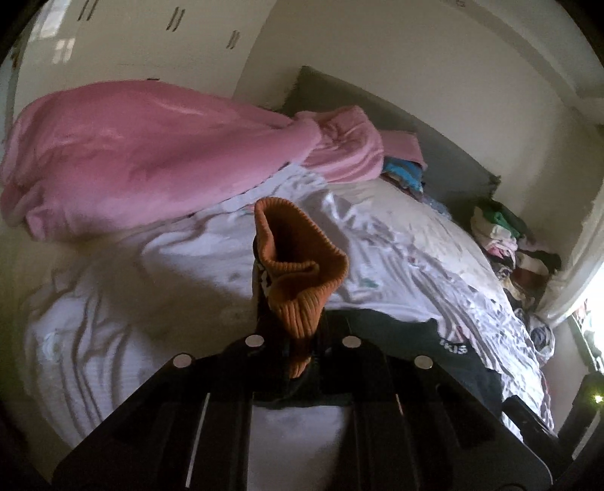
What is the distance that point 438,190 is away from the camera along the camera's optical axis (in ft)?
5.72

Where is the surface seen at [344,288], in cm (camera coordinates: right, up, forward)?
(7.1, -7.9, 37.9)

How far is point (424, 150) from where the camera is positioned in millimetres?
1686

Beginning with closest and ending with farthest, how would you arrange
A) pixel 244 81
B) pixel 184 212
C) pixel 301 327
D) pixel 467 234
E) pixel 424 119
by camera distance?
1. pixel 301 327
2. pixel 184 212
3. pixel 467 234
4. pixel 424 119
5. pixel 244 81

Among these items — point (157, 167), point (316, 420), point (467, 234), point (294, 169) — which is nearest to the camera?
point (316, 420)

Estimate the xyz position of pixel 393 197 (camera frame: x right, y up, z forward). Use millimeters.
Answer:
(532, 254, 1260)

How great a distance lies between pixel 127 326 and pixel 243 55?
2732 millimetres

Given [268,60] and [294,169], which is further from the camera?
[268,60]

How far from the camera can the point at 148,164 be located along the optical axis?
0.30 m

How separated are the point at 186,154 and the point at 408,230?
2.788 feet

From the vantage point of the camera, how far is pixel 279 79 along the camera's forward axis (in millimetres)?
1960

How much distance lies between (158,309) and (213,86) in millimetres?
2467

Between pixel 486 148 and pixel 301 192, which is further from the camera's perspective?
pixel 486 148

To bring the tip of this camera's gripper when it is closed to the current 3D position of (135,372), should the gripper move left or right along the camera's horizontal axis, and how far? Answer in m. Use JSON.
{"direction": "left", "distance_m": 0.162}

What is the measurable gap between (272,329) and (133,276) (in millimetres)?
256

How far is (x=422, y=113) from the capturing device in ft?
5.61

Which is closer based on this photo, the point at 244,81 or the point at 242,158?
the point at 242,158

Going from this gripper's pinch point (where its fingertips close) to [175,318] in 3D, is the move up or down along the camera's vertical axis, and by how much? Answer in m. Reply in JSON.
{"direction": "down", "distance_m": 0.055}

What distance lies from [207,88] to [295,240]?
248.6 cm

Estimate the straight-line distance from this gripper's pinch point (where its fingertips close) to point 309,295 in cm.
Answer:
4.1

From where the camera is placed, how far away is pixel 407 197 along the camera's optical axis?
4.696 ft

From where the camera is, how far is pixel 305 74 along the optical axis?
174.3 cm

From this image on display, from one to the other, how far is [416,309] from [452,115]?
213.4 centimetres

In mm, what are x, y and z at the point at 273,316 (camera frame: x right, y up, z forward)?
(-12, -32, 95)

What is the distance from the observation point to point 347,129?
1202 millimetres

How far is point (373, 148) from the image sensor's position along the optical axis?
1316 mm

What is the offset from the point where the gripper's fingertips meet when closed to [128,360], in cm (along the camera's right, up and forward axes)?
(-17.2, -8.4, 2.9)
